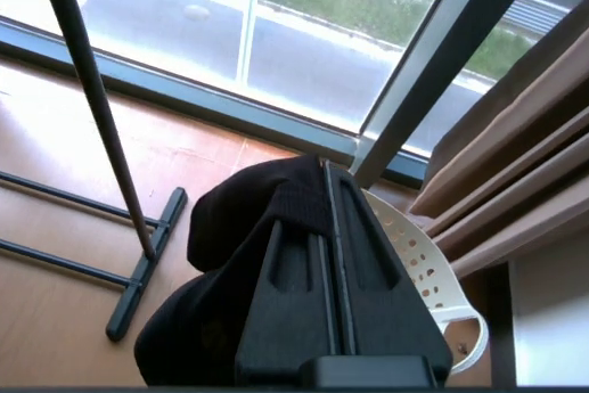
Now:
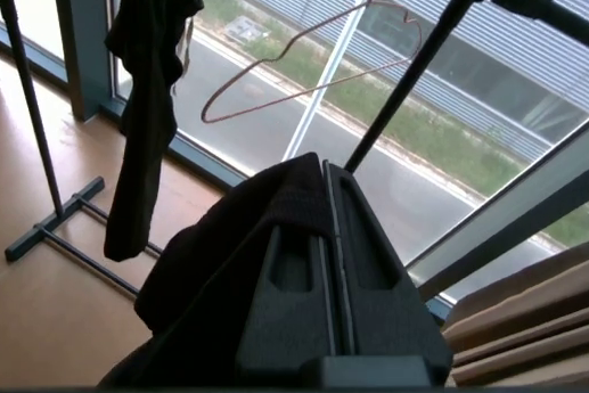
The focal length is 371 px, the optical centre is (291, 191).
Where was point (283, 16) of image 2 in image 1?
out of view
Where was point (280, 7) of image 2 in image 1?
out of view
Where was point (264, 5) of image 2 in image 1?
out of view
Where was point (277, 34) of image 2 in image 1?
out of view
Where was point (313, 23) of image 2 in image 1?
out of view
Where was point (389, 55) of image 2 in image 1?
out of view
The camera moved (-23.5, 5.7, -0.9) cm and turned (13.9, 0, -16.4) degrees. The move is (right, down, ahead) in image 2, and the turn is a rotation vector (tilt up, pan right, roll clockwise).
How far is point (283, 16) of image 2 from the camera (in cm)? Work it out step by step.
Match in image 1: out of view, so can't triangulate
Depth ≈ 110.1 cm
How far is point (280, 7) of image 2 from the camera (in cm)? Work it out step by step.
Match in image 1: out of view, so can't triangulate
Depth ≈ 108.3 cm
